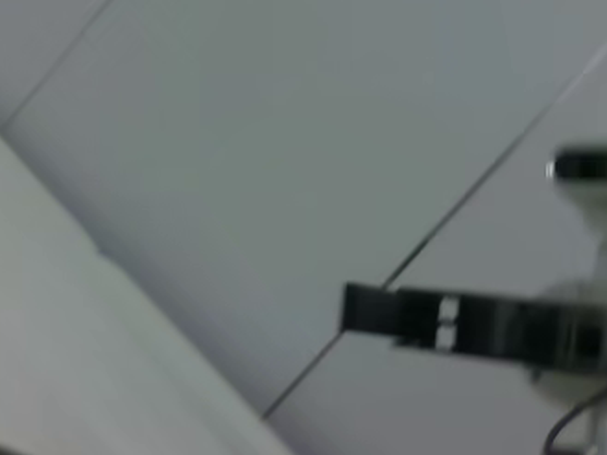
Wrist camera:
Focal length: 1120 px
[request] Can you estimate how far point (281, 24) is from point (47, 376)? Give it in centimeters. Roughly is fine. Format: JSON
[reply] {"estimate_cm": 46}
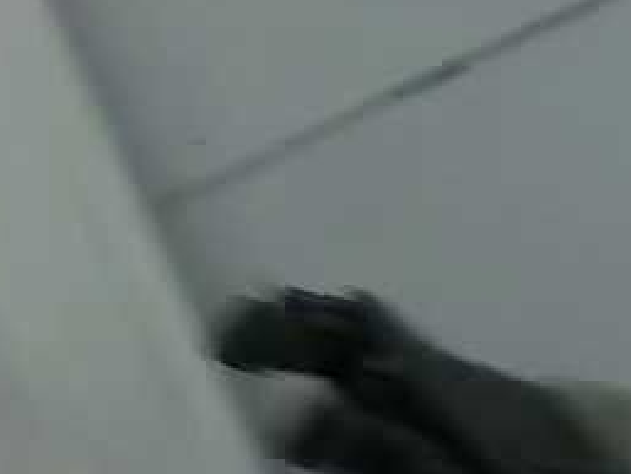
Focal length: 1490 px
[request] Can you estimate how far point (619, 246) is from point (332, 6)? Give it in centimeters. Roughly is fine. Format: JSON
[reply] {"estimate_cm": 21}
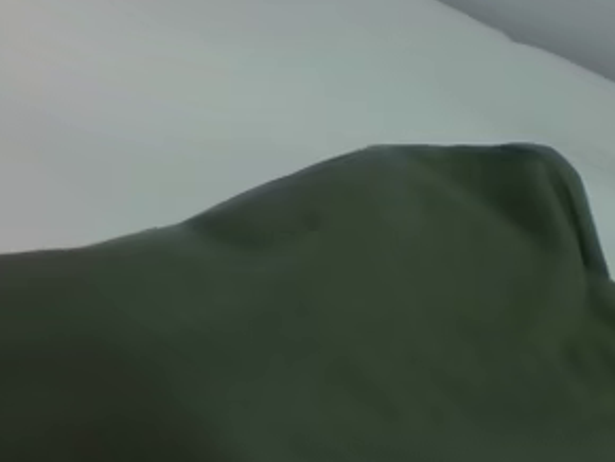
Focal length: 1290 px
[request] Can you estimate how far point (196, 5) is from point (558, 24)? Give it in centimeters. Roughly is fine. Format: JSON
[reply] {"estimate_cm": 36}
